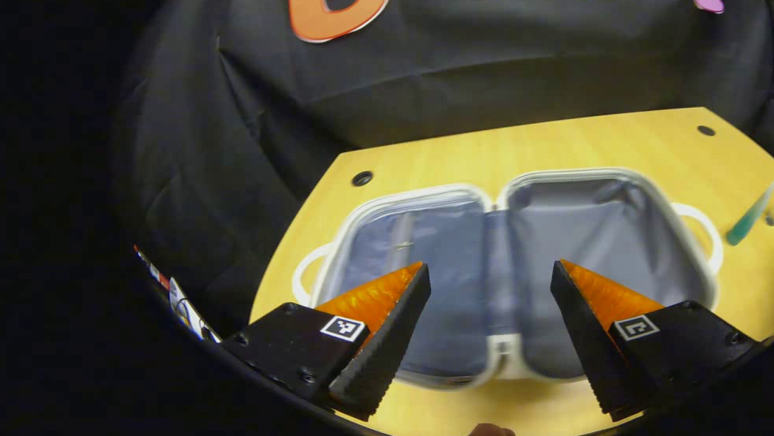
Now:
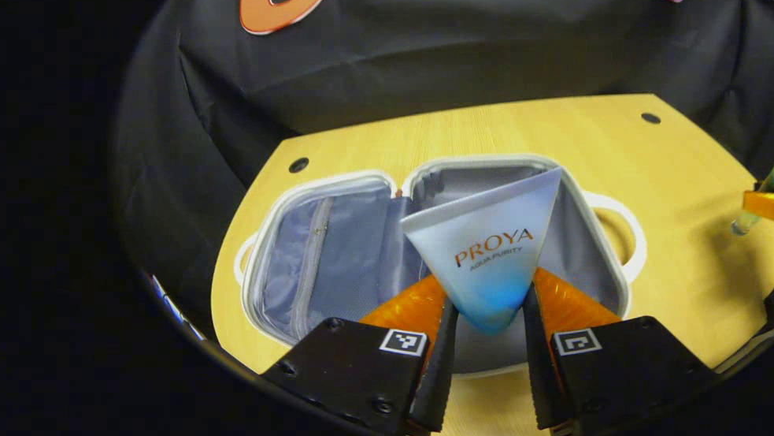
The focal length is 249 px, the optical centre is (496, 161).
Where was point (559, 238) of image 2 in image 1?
[645, 245]
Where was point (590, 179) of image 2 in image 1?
[664, 190]
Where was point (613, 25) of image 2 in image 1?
[666, 40]
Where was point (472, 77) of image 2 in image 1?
[540, 92]
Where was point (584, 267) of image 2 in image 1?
[671, 270]
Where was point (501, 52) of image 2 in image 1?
[568, 67]
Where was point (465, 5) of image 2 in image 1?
[531, 19]
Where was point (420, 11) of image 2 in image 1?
[487, 24]
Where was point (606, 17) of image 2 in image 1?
[659, 32]
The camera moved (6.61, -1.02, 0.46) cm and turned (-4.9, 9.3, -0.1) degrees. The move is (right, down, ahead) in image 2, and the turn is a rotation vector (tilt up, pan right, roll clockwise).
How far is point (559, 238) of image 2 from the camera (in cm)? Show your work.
Match in image 1: (645, 245)
Lens distortion: too large to triangulate
Depth by eye: about 27.0 cm
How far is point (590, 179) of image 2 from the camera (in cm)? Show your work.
Match in image 1: (664, 190)
Lens distortion: too large to triangulate
Depth by eye: about 38.1 cm
